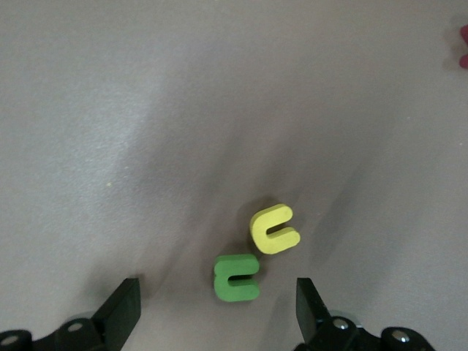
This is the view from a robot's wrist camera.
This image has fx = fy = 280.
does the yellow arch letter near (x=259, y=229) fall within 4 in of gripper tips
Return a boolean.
True
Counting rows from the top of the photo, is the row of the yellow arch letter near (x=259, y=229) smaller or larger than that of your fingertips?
Smaller
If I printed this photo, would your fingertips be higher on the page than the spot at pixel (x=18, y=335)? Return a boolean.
True
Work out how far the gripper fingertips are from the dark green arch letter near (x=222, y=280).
Roughly 1.8 cm
